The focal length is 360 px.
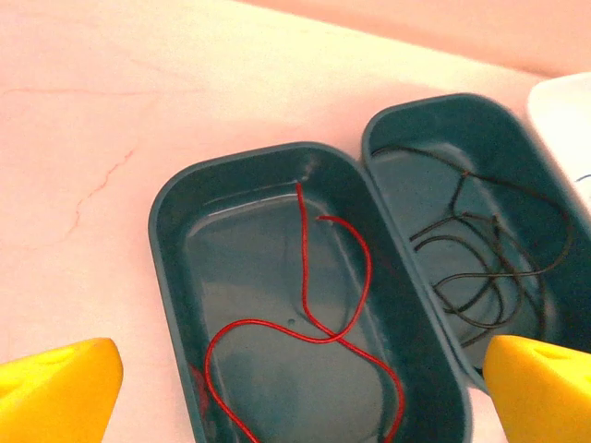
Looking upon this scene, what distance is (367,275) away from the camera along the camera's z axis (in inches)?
11.50

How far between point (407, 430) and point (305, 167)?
0.702 ft

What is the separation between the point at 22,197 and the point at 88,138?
0.071 meters

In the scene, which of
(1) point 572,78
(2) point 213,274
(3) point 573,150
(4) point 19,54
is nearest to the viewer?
(2) point 213,274

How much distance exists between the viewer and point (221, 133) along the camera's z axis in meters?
0.345

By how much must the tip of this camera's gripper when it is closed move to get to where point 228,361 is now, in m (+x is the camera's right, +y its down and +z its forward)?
(-0.052, 0.069, 0.174)

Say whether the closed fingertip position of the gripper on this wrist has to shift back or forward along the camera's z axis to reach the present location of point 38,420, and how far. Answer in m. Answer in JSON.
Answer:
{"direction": "back", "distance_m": 0.026}

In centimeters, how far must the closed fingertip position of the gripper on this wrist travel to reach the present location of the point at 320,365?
20.0

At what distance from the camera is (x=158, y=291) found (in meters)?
0.281

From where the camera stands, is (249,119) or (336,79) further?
(336,79)

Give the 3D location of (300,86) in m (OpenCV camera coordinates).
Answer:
(0.005, -0.142, 0.383)

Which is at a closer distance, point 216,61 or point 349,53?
point 216,61

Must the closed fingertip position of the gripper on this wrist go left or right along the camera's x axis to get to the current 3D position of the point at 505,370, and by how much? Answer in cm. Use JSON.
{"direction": "right", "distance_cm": 4.8}

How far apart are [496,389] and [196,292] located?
23.2 centimetres

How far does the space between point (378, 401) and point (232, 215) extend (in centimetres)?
18.7

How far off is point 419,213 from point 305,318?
0.150m

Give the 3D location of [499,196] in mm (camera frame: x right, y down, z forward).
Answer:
(201, -25, 356)

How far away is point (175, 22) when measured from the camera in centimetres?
38.7

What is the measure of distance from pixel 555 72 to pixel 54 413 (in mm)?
601

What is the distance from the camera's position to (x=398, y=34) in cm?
44.4

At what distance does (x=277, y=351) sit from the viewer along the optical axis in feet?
0.907

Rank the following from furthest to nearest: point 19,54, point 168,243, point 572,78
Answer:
point 572,78 > point 19,54 > point 168,243

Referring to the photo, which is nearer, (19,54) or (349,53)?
(19,54)

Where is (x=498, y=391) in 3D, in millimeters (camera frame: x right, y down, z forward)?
(50, 42, 88)

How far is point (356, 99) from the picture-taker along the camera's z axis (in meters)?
0.390

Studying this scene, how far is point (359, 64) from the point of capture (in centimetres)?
41.0

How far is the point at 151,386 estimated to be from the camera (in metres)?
0.256
